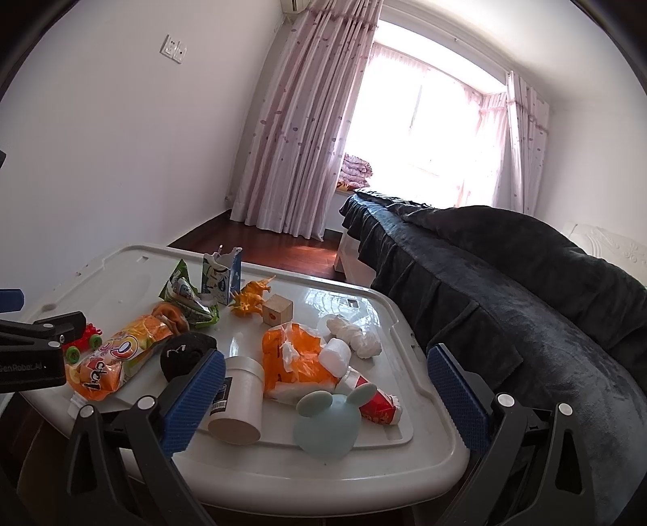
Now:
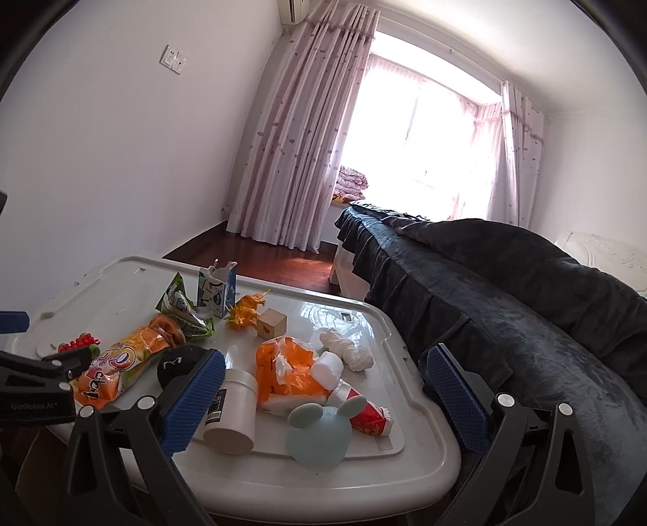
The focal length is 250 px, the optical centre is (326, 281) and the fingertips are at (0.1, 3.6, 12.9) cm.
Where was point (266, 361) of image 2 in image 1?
[273, 348]
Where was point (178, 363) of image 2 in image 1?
[182, 351]
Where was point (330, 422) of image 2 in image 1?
[340, 410]
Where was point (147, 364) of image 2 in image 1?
[150, 353]
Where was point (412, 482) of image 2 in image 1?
[420, 472]
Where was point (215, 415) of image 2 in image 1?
[220, 404]
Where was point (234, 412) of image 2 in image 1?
[239, 401]
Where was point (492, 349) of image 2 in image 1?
[501, 336]
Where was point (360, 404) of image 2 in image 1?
[369, 392]
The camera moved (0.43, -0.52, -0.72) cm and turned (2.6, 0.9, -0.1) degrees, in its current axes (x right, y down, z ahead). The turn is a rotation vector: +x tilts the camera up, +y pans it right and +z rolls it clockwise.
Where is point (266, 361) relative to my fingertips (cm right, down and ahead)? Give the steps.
Match in image 1: (273, 348)
Lens distortion: small
Corrected for the turn = (273, 348) rotated by (-2.6, -0.9, 0.1) degrees = (268, 360)
Disparity in x = 268 - 266 = 2 px, too small to triangulate
Depth by eye: about 28.7 cm
Right of the camera: about -7.2 cm
Down from the camera: about 9.7 cm
From the fingertips = (right, down, depth) - fingertips = (-7.2, 9.7, 28.7) - (0.1, 3.6, 12.9) = (-7.3, 6.1, 15.8) cm
Would the fingertips close on that exact spot? no
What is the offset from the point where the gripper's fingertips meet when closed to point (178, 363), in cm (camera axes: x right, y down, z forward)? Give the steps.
Match in image 1: (182, 351)
Lens distortion: too large to triangulate
Depth by eye: about 20.3 cm
Right of the camera: about -14.3 cm
Down from the camera: about 7.9 cm
From the fingertips = (right, down, depth) - fingertips = (-14.3, 7.9, 20.3) - (0.1, 3.6, 12.9) = (-14.4, 4.3, 7.4) cm
Would the fingertips close on that exact spot? no
